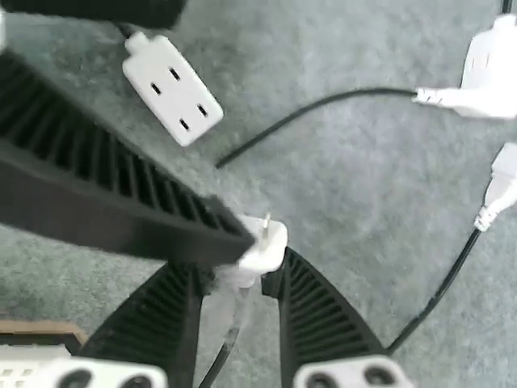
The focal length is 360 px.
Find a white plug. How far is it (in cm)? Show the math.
Pixel: (167, 84)
Endpoints: (145, 102), (191, 66)
Size in the image = sqrt((191 - 145)^2 + (102 - 66)^2) = 58 px
Real size: about 3.0 cm
Distance from the camera = focal length * real size / size in the image = 360 * 3.0 / 58 = 18.6 cm
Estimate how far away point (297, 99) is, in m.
0.219
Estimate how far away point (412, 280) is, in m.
0.265
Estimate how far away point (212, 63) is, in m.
0.205
